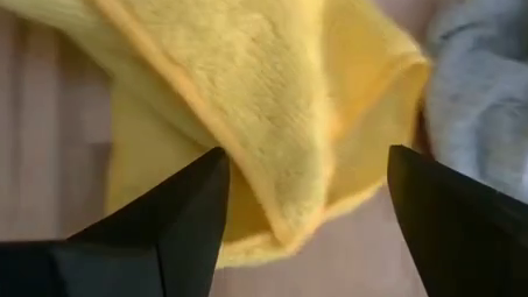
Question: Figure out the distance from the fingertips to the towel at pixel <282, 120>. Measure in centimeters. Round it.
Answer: 2cm

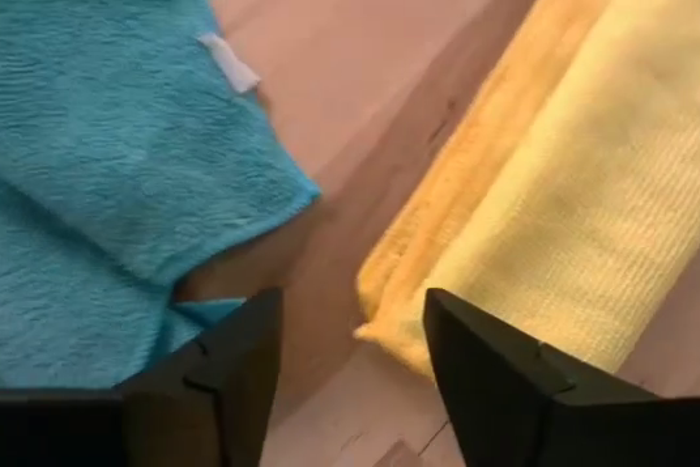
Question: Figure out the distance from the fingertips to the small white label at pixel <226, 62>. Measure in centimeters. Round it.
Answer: 11cm

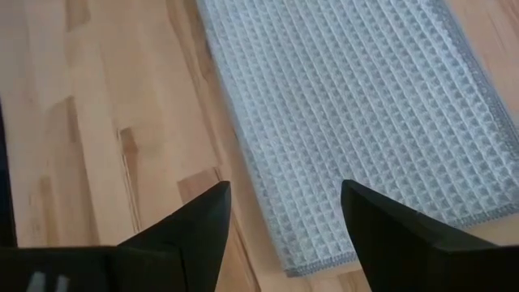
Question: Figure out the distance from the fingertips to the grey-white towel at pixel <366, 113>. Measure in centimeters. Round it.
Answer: 11cm

